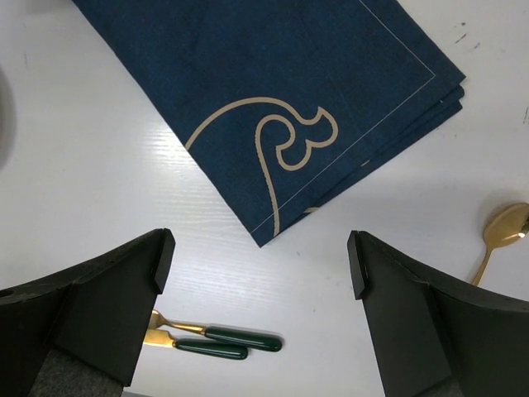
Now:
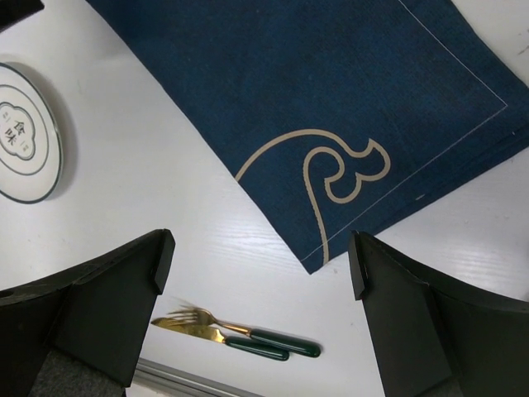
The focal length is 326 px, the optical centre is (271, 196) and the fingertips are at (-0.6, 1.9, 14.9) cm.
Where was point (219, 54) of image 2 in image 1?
[175, 17]
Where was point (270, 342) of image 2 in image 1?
[227, 339]
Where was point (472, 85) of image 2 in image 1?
[406, 57]
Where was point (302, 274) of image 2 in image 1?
[253, 249]
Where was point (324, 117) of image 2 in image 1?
[276, 85]
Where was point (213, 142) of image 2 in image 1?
[164, 107]
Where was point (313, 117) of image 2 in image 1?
[266, 86]
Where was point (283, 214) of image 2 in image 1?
[233, 182]
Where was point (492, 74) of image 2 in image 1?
[421, 47]
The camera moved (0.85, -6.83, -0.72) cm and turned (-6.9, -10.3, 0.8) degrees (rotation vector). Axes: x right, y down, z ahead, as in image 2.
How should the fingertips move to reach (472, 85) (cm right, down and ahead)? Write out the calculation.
In image 1: (406, 57)
Lens distortion: small
With the camera's turn undone = (406, 57) rotated by (6.9, 10.3, -0.8) degrees = (491, -13)
Parallax in y = -13 - 85 = -98 px
Pixels from centre = -13 - 196 = -209 px
Depth = (focal length * move down - pixels from centre * move ahead) / parallax = (326 * (-6.83) - (-209) * (-0.72)) / (-98) = (-2226.58 - 150.48) / (-98) = -2377.06 / (-98) = 24.3 cm
Right of the camera: about 15.2 cm
Down from the camera: about -8.4 cm
From the fingertips = (right, down, depth) - fingertips = (15.2, -8.4, 24.3) - (-0.6, 1.9, 14.9) = (15.8, -10.3, 9.4) cm
Between the fingers? no
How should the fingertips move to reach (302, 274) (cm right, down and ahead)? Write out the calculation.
In image 1: (253, 249)
Lens distortion: small
With the camera's turn undone = (253, 249) rotated by (6.9, 10.3, -0.8) degrees = (312, 209)
Parallax in y = 209 - 274 = -65 px
Pixels from centre = 209 - 196 = 13 px
Depth = (focal length * move down - pixels from centre * move ahead) / parallax = (326 * (-6.83) - 13 * (-0.72)) / (-65) = (-2226.58 - (-9.36)) / (-65) = -2217.22 / (-65) = 34.1 cm
Right of the camera = (x - centre x) * depth / focal length = (302 - 271) * 34.1 / 326 = 3.2 cm
Down from the camera = (y - centre y) * depth / focal length = (274 - 196) * 34.1 / 326 = 8.2 cm
From the fingertips = (right, down, depth) - fingertips = (3.2, 8.2, 34.1) - (-0.6, 1.9, 14.9) = (3.8, 6.3, 19.2) cm
Between the fingers? no
